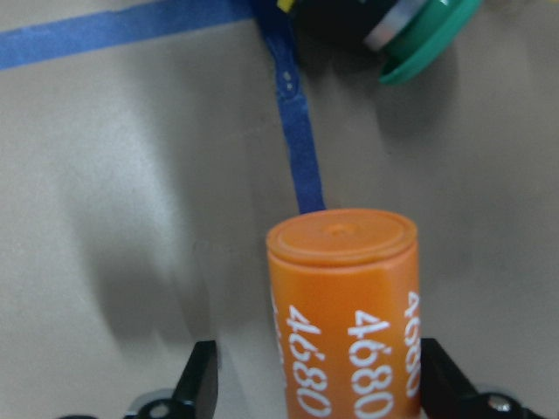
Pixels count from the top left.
1. sideways and vertical correction to aim the gripper at the orange cylinder seen at (344,275), in centimetres?
0.5 cm to the right, 4.6 cm up
2. depth of the orange cylinder seen at (344,275)
(in centimetres)
about 10.7 cm
